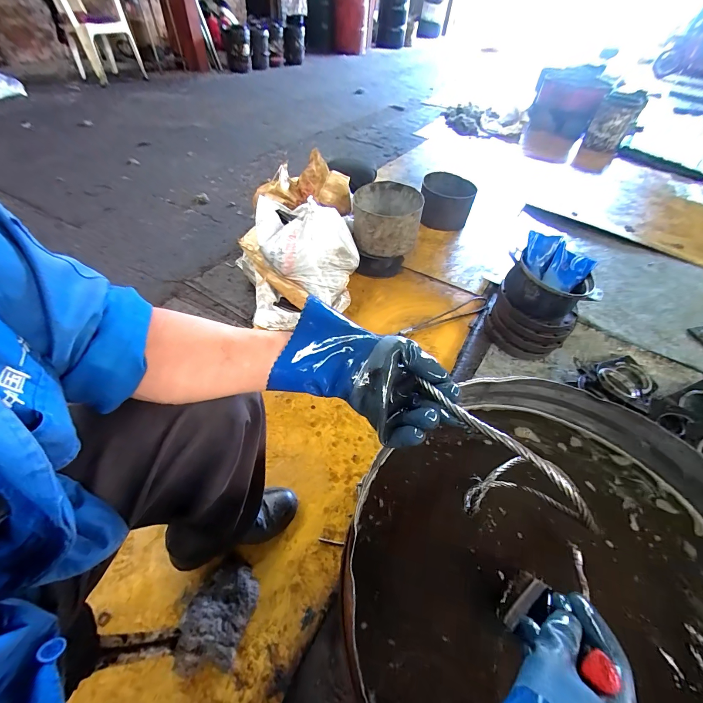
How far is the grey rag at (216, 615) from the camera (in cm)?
65.3
